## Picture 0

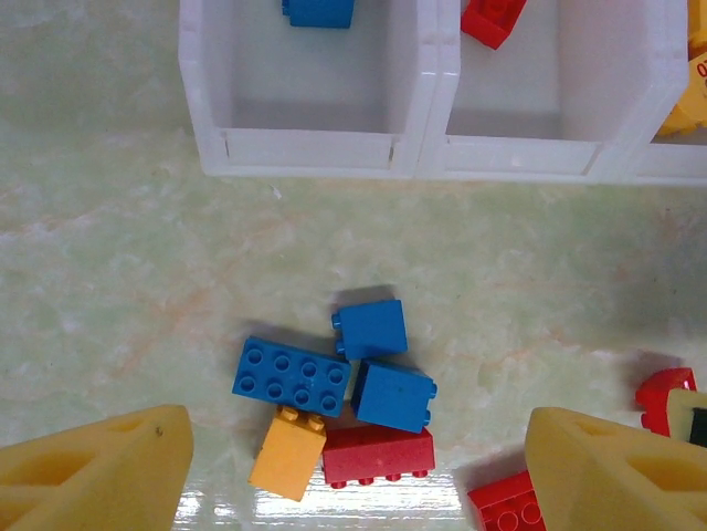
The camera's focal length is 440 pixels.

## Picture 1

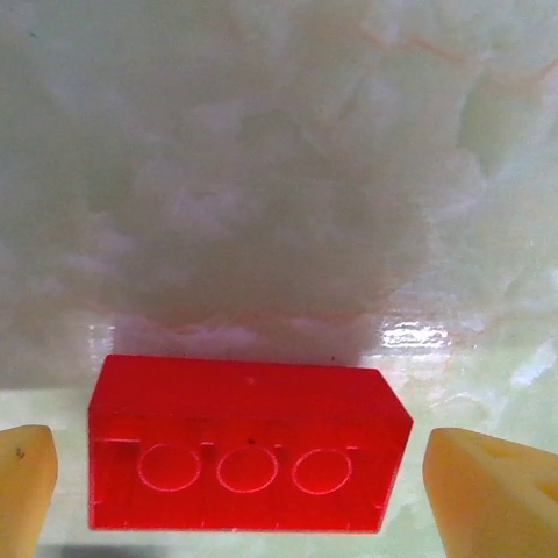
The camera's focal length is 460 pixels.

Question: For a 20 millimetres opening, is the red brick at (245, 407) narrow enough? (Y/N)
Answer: N

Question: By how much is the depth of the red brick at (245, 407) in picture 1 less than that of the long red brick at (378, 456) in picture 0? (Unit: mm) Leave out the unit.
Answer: 153

